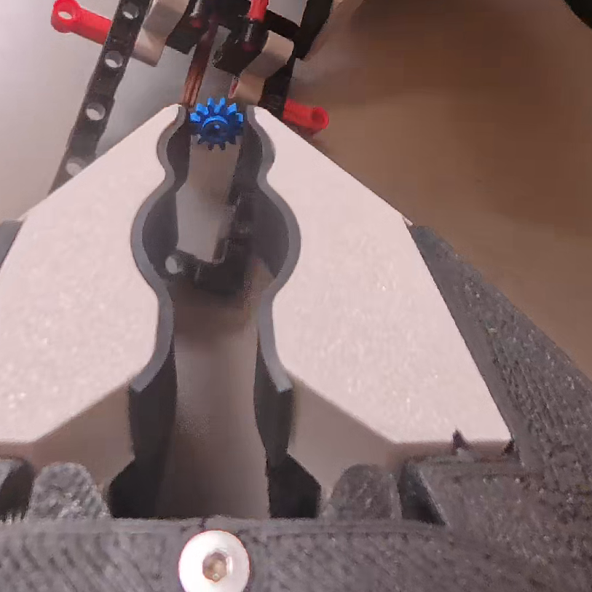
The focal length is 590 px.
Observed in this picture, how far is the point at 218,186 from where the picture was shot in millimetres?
175

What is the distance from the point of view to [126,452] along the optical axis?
0.076 metres

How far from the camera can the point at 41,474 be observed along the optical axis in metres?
0.065

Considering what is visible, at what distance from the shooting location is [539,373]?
0.080 metres

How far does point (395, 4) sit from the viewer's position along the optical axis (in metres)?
0.222

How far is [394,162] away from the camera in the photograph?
201 millimetres
